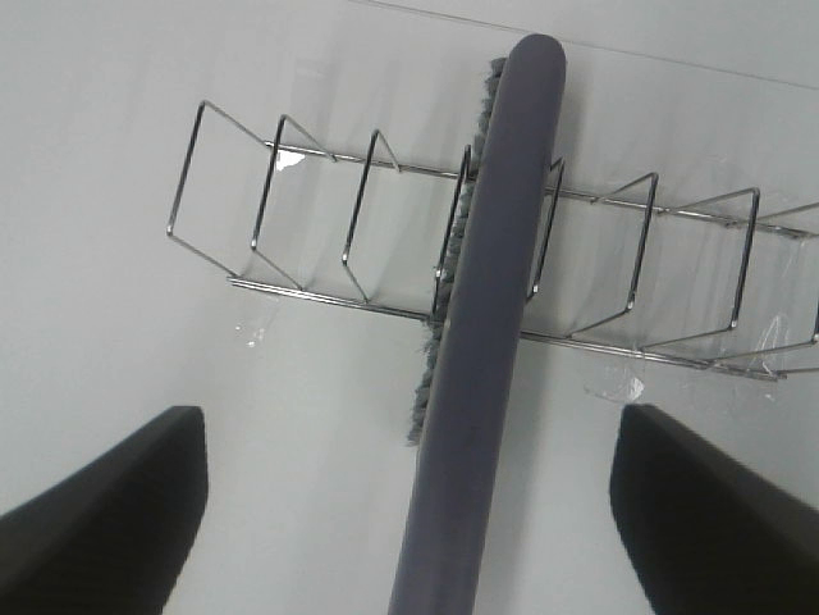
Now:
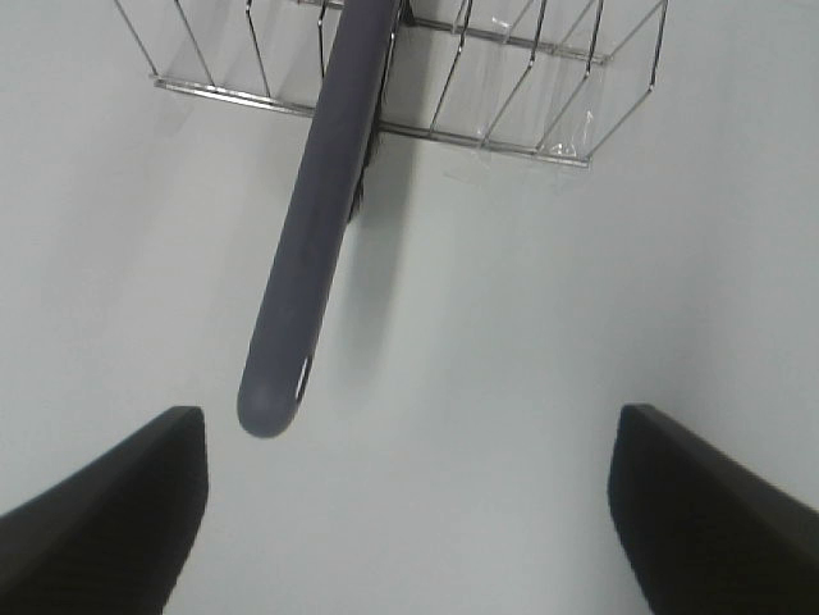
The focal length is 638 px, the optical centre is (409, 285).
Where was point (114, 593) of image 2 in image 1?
on the gripper
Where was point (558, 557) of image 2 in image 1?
out of view
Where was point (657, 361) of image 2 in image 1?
out of view
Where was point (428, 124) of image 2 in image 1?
[563, 330]
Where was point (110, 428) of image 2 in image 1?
out of view
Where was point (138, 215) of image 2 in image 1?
[213, 448]
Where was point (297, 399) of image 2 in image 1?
out of view
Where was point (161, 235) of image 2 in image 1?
[239, 472]
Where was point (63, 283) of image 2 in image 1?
hidden
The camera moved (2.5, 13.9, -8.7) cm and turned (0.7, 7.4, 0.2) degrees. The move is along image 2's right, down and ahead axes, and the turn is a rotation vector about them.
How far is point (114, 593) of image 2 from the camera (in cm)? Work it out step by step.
Match in image 1: it moves with the camera, so can't triangulate
Estimated depth ≈ 8.5 cm
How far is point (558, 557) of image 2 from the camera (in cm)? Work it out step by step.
Match in image 1: out of view, so can't triangulate
Estimated depth ≈ 42.0 cm
